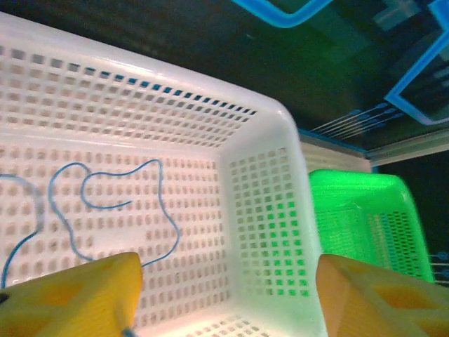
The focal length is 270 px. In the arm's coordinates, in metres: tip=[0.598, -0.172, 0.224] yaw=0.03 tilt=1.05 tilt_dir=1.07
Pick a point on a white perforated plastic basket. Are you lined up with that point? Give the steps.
White perforated plastic basket: pixel (108, 108)
Where the gripper would land if lowered straight down: (78, 269)
Gap right in the image ≈ -0.012 m (measured parallel to the ground, though from here the point appears right of the landing spot)
Gap up in the image ≈ 0.131 m
Image right, in the arm's axes = (cos(yaw), sin(yaw)) = (cos(0.03), sin(0.03)) = (1.000, 0.030)
Image up, in the arm's axes = (-sin(yaw), cos(yaw)) = (-0.030, 1.000)
Move = gap right · image right + gap up · image up = -0.012 · (1.000, 0.030) + 0.131 · (-0.030, 1.000) = (-0.016, 0.131) m
Goal = tip + move = (0.598, -0.172) + (-0.016, 0.131) = (0.582, -0.041) m
Length of the move = √((-0.016)² + 0.131²) = 0.132 m
Lined up (within 0.02 m)? 0.132 ≥ 0.02, so no
